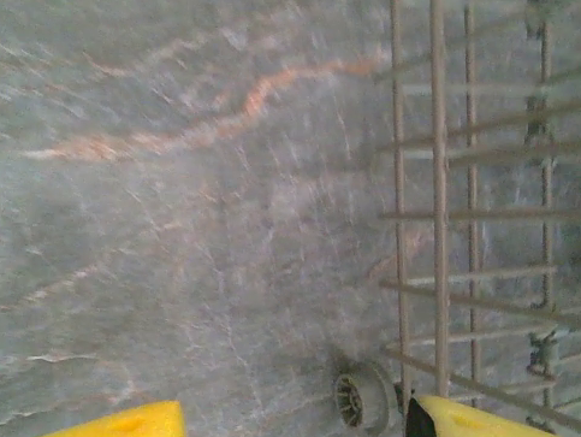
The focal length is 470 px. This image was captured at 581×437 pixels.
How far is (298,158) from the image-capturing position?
0.761 feet

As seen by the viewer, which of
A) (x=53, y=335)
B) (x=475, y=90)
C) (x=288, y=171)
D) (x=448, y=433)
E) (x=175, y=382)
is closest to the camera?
(x=448, y=433)

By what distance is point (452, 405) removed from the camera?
0.275ft

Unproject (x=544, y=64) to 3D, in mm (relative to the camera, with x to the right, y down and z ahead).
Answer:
(165, -100, 312)

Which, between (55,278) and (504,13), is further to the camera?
(504,13)

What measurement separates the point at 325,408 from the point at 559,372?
18.7cm

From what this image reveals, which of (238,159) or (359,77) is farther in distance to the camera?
(359,77)

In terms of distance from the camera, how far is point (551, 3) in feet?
1.038

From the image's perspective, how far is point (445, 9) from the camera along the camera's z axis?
0.276m

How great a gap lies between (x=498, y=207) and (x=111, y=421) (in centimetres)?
26.9

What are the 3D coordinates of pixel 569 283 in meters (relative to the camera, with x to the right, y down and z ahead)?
(0.192, 0.045, 0.322)

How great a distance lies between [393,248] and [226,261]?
0.095 meters

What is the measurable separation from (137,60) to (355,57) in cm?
10.9

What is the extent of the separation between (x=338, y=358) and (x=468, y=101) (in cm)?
16.6

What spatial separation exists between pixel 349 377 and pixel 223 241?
0.089 meters

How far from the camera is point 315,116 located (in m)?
0.237

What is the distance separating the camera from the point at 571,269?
323 millimetres

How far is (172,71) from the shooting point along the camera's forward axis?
20.6 cm

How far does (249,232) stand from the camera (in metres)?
0.220

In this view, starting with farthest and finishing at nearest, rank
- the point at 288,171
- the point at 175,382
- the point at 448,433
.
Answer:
1. the point at 288,171
2. the point at 175,382
3. the point at 448,433

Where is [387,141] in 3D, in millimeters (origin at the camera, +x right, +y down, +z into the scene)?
(52, -41, 256)

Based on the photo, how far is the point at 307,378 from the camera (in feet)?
0.758

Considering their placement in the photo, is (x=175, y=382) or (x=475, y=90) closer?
(x=175, y=382)
